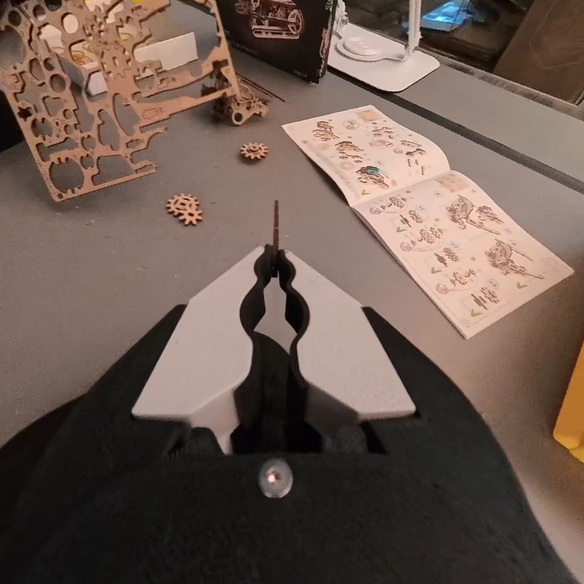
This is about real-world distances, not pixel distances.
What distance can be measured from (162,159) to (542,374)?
385 mm

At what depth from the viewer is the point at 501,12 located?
2.25 m

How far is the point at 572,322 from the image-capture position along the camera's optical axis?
9.85 inches

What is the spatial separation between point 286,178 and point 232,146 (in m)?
0.08

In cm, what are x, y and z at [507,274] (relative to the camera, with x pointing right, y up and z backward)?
(18.8, 1.7, -26.6)

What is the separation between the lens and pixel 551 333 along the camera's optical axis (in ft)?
0.80

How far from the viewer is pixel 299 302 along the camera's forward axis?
99mm

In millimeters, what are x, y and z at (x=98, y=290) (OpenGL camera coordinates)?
(-150, 2, -219)

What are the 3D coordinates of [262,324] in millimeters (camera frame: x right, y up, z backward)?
(-23, -23, -221)

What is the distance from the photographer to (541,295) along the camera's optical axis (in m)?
0.26

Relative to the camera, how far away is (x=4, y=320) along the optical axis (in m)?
0.20

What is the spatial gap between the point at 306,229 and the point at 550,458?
232 mm

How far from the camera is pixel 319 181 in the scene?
12.06 inches

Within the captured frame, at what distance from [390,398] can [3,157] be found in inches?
16.24

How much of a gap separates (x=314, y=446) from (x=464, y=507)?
0.426 feet

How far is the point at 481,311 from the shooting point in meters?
0.24

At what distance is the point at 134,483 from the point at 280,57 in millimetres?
515

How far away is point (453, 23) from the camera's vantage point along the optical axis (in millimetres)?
2283
